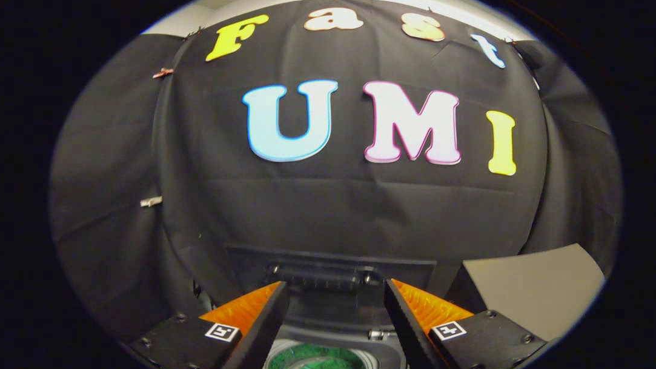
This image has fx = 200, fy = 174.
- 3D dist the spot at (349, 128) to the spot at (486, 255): 34.1 inches.
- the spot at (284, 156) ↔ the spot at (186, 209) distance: 21.0 inches.
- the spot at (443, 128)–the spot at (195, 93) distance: 39.1 inches.
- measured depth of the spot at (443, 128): 23.2 inches.
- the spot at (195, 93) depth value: 24.6 inches.
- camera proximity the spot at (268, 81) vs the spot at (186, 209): The spot at (268, 81).
